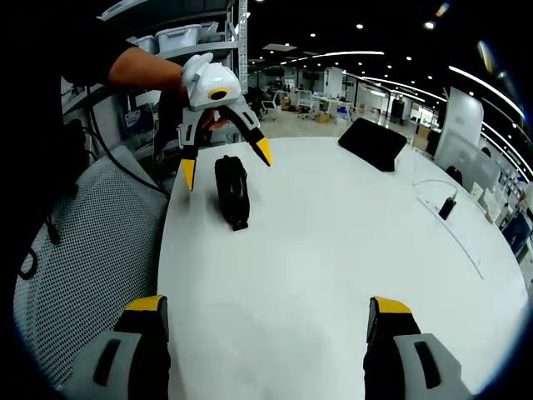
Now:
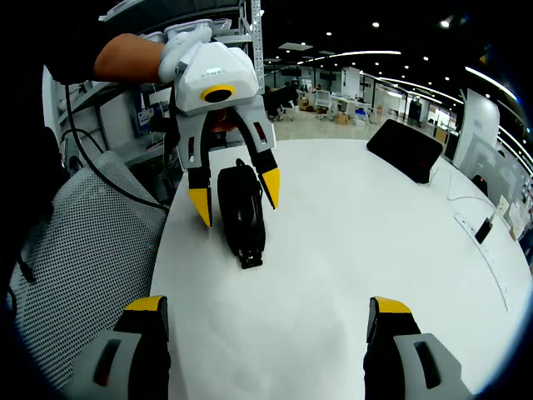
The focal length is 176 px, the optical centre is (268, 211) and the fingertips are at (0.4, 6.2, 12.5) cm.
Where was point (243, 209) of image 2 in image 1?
[234, 184]
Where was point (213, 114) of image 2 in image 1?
[207, 112]
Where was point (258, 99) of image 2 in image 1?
[242, 99]
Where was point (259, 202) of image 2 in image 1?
[244, 181]
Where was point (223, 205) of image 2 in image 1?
[219, 183]
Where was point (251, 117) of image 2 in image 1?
[240, 109]
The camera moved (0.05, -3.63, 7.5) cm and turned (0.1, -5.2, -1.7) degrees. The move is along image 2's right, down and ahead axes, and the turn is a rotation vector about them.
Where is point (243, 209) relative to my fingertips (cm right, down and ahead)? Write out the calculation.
Same point in image 1: (234, 184)
Lens distortion: small
Without the rotation = (234, 184) rotated by (-0.1, 5.2, 1.7) degrees = (251, 184)
Disparity in y = 184 - 209 = -25 px
Pixels from centre = 184 - 211 = -27 px
Depth = (focal length · move down - pixels from centre · move ahead) / disparity = (176 · (-3.63) - (-27) · 7.5) / (-25) = (-638.88 - (-202.5)) / (-25) = -436.38 / (-25) = 17.5 cm
Right of the camera = (x - centre x) · depth / focal length = (243 - 268) · 17.5 / 176 = -2.5 cm
Down from the camera = (y - centre y) · depth / focal length = (209 - 211) · 17.5 / 176 = -0.2 cm
From the fingertips = (right, down, depth) - fingertips = (-2.5, -0.2, 17.5) - (0.4, 6.2, 12.5) = (-2.9, -6.4, 5.0) cm
Would the fingertips close on that exact spot? no
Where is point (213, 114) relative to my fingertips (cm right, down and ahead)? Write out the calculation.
Same point in image 1: (207, 112)
Lens distortion: too large to triangulate
Depth by eye ≈ 16.8 cm
Right of the camera ≈ -6.1 cm
Down from the camera ≈ -10.8 cm
From the fingertips = (right, down, depth) - fingertips = (-6.1, -10.8, 16.8) - (0.4, 6.2, 12.5) = (-6.5, -17.0, 4.3) cm
Would the fingertips close on that exact spot? no
